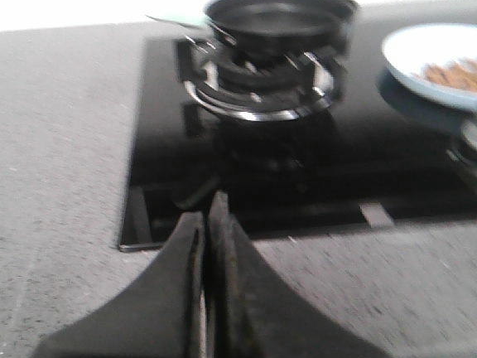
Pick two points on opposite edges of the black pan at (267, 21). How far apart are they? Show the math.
Real size ≈ 13.8 cm
Opposite edges: (209, 21), (350, 21)
Size in pixels = 350 − 209 = 141 px
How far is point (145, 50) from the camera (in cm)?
59.7
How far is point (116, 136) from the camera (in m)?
0.42
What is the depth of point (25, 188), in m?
0.36
